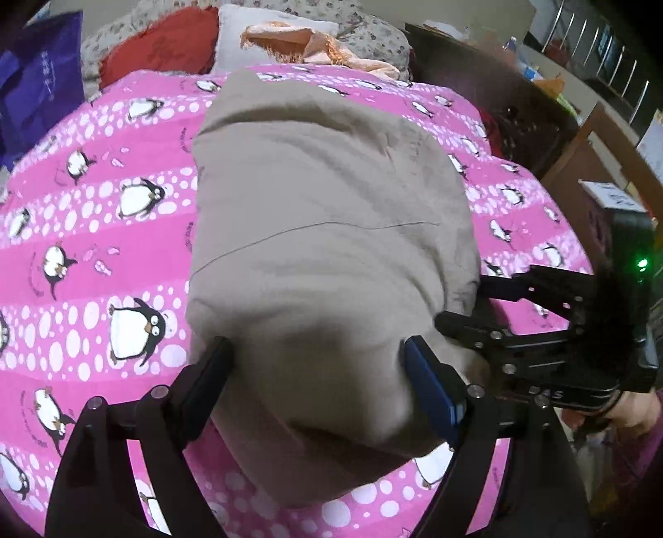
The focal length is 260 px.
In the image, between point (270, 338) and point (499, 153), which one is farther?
point (499, 153)

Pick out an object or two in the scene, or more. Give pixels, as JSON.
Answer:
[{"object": "red cushion", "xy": [162, 43]}, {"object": "beige garment", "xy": [314, 231]}, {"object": "white pillow", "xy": [231, 40]}, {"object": "pink penguin-print bedsheet", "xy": [95, 231]}, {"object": "crumpled peach cloth", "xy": [314, 45]}, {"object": "purple tote bag", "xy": [37, 78]}]

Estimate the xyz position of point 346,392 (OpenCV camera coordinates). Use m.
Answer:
(0.013, 0.055, 0.104)

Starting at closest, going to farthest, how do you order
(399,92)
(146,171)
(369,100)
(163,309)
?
1. (163,309)
2. (146,171)
3. (369,100)
4. (399,92)

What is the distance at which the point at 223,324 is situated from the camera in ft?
0.387

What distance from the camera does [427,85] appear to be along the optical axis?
50.7 centimetres

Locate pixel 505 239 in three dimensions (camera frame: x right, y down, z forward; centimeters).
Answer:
(28.4, -4.7, 30.9)

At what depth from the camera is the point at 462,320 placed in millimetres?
138

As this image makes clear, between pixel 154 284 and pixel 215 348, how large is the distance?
107mm

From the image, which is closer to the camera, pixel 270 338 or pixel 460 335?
pixel 270 338

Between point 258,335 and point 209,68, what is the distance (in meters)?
0.821

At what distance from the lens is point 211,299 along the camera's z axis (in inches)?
4.78

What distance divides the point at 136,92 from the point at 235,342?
36.3 centimetres

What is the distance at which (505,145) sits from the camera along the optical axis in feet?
2.096

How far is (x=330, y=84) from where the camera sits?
13.77 inches

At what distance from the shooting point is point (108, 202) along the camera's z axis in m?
0.185

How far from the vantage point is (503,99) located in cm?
56.7

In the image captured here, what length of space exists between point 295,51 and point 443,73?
70.2 cm
